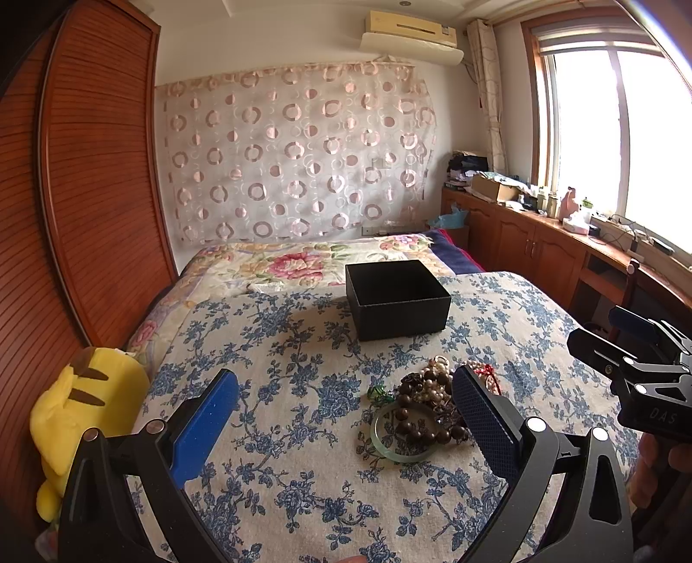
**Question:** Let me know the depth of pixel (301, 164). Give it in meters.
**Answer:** Its depth is about 1.92m.

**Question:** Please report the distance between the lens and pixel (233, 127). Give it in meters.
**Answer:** 1.65m.

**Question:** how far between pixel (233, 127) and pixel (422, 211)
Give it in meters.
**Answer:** My estimate is 1.77m.

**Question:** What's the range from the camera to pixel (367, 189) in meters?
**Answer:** About 2.11m.

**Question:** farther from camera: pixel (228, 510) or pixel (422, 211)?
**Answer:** Pixel (422, 211), it's more distant.

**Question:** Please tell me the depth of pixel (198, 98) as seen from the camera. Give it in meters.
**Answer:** That's 1.45m.

